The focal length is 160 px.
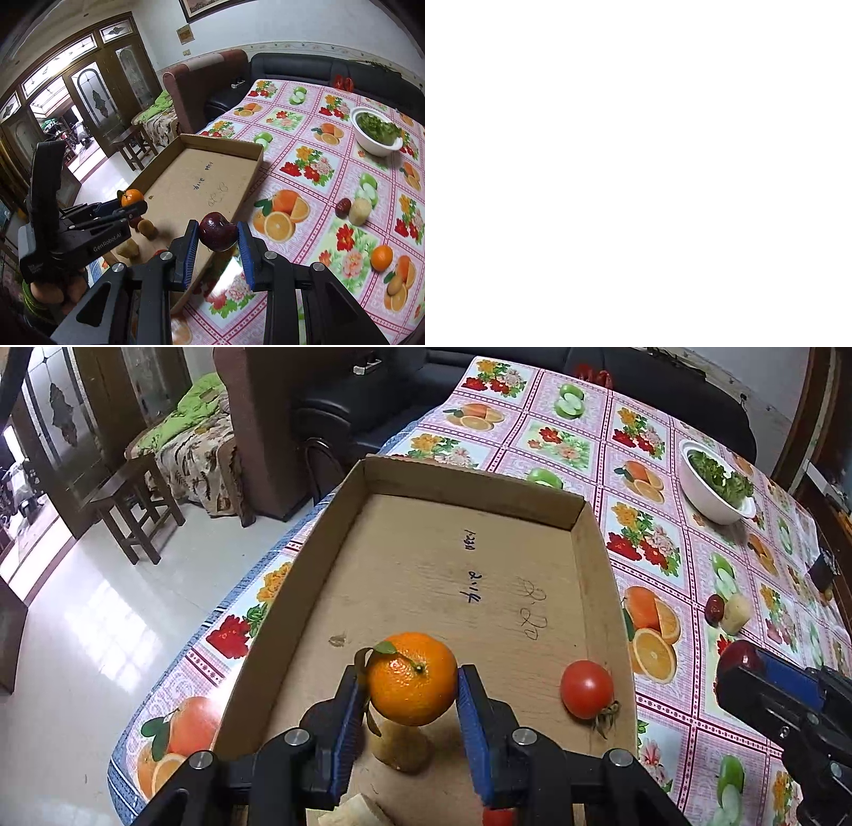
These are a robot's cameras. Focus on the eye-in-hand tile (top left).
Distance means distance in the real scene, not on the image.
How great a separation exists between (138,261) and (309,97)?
574mm

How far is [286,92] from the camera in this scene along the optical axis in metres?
0.424

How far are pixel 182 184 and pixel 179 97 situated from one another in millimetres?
1154

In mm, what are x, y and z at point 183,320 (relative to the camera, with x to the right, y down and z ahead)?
(-42, 175, 150)

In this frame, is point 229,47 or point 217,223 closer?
point 217,223

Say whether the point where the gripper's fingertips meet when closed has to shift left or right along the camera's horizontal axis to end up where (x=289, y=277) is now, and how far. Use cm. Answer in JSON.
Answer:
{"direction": "right", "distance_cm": 3.1}

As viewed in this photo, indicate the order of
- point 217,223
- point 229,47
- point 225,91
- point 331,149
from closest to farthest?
point 217,223 < point 331,149 < point 225,91 < point 229,47

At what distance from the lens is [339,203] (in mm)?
189

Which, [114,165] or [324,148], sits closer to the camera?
[324,148]

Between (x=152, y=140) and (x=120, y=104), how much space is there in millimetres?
1238

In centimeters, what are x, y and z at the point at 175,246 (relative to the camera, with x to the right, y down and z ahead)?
(-2.4, 3.6, 8.7)

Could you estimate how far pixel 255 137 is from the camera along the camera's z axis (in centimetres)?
36.3

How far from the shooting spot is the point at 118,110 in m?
2.409

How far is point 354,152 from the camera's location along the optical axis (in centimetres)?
25.1

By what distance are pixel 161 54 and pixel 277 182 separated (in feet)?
10.797

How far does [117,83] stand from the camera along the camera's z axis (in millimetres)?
2135

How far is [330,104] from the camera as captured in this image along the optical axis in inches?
13.46

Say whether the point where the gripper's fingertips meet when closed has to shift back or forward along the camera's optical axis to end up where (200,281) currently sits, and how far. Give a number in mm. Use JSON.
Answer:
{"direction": "forward", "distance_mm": 57}

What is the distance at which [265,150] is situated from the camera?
1.070 feet

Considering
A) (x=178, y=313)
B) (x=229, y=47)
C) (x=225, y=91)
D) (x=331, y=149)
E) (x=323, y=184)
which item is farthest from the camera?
(x=229, y=47)

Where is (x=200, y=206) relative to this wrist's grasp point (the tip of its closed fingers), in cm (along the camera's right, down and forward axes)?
(-2.8, 0.2, 13.6)

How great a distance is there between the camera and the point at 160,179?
1.101 feet

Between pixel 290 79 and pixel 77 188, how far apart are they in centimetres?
343.1

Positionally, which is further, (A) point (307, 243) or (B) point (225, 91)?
(B) point (225, 91)

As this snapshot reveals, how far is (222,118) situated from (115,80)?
115.84 inches

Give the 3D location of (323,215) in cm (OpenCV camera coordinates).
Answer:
(15.9, 4.8, 20.3)

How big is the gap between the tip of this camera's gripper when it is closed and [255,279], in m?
0.069
